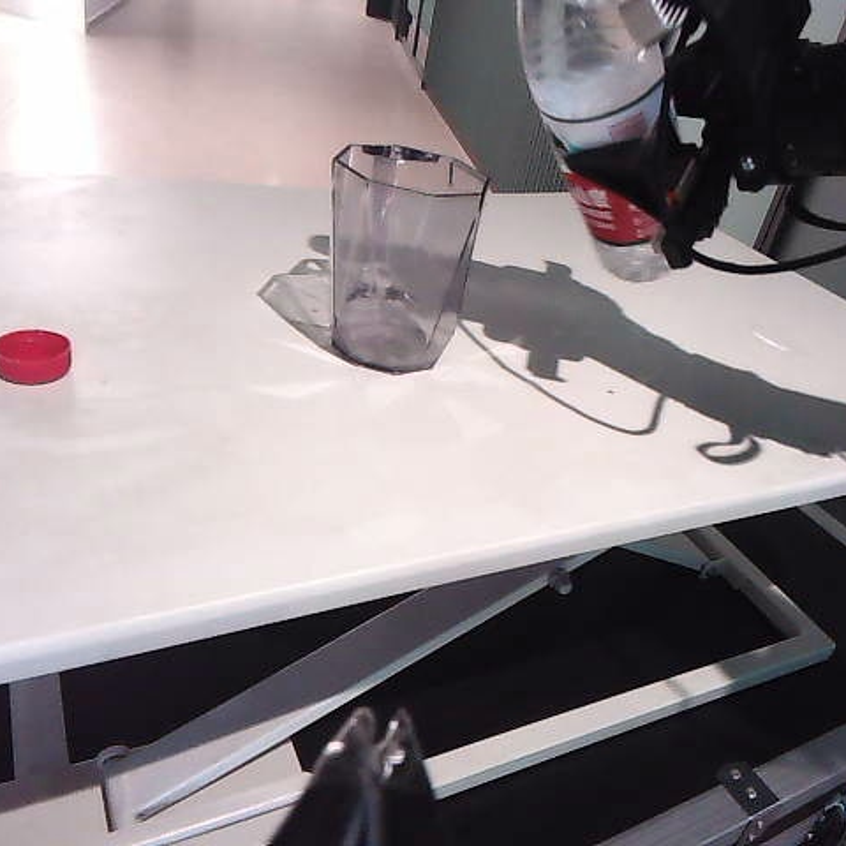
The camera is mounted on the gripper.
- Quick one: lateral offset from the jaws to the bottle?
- My estimate is 69 mm to the right.
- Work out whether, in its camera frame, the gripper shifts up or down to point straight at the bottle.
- Move the hand up.
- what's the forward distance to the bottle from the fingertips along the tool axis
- Approx. 341 mm.
